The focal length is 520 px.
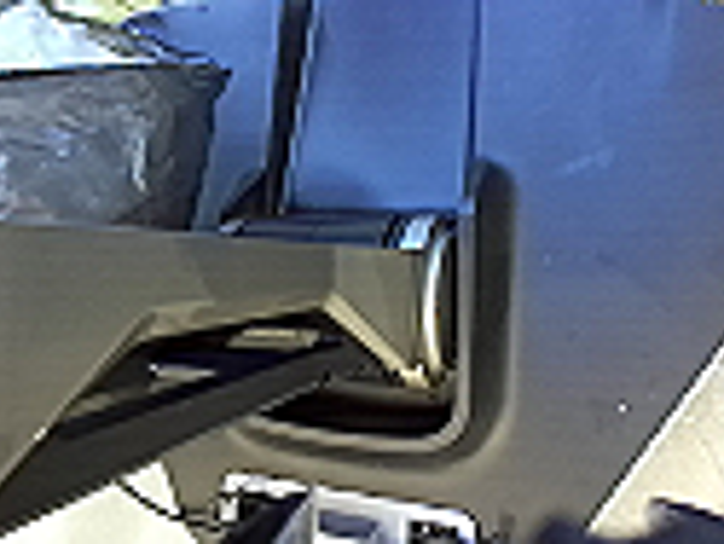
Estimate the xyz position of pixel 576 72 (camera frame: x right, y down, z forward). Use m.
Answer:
(0.170, -0.159, 0.401)

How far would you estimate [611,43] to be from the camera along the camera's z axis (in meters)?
0.395

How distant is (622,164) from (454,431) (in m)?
0.240

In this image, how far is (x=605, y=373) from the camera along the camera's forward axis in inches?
14.58

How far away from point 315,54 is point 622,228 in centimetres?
32.4

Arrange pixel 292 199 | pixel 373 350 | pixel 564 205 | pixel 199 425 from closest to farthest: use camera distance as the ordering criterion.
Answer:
pixel 199 425
pixel 373 350
pixel 564 205
pixel 292 199

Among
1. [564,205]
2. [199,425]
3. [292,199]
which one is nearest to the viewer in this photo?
[199,425]

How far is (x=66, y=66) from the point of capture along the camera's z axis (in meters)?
0.316

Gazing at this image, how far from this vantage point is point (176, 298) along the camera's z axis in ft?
0.578

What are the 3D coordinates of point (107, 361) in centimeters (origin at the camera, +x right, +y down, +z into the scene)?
(-7.2, 2.6, 15.6)

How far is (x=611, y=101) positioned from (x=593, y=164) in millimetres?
52

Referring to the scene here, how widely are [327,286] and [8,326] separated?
0.135 metres

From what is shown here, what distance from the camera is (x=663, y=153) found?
0.377 m

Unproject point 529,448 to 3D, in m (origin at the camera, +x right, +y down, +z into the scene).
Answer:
(0.126, 0.133, 0.383)

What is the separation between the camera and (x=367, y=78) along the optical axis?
19.37 inches

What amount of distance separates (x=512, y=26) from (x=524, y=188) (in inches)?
5.45

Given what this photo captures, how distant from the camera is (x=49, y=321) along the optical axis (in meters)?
0.142

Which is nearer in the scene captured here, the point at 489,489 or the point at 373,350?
the point at 373,350

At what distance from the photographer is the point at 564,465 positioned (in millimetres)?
374

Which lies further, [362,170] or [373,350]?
[362,170]

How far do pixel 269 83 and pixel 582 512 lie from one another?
1.452 feet

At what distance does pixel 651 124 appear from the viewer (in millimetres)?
381

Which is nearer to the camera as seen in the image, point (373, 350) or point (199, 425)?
point (199, 425)
